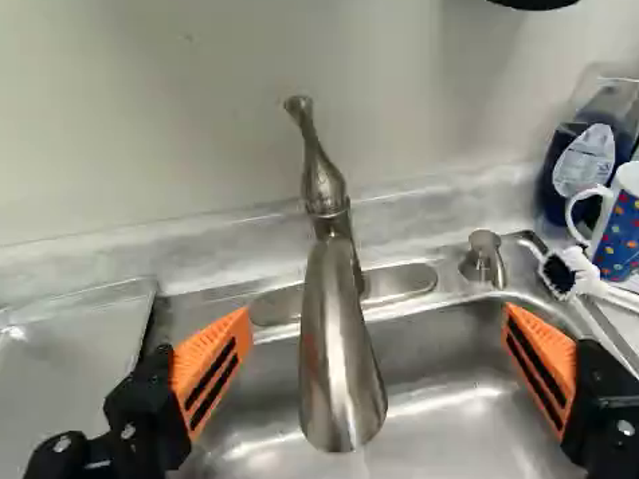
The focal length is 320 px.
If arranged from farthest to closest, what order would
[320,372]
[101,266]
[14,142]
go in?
[101,266]
[14,142]
[320,372]

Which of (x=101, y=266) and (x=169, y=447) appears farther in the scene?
(x=101, y=266)

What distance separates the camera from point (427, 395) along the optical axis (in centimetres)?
49.7

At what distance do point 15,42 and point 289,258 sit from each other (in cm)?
35.2

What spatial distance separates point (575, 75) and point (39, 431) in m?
0.755

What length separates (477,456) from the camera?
438 mm

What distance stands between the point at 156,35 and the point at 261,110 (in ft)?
0.360

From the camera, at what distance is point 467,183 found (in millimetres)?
438

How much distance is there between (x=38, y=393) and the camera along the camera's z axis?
1.392ft

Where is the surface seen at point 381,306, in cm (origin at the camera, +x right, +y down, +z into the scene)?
(8.5, 9.0, 42.2)

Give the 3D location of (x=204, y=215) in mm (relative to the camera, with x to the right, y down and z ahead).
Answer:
(-153, -33, 470)

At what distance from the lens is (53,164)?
15.55 inches

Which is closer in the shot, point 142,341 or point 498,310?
point 498,310

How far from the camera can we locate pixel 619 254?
1.115ft

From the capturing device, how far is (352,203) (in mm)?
450

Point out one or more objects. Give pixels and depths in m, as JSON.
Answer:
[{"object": "faucet", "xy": [334, 360], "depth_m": 0.177}]

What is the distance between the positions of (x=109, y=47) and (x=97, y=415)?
37.9 centimetres

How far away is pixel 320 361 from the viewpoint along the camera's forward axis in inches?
7.06
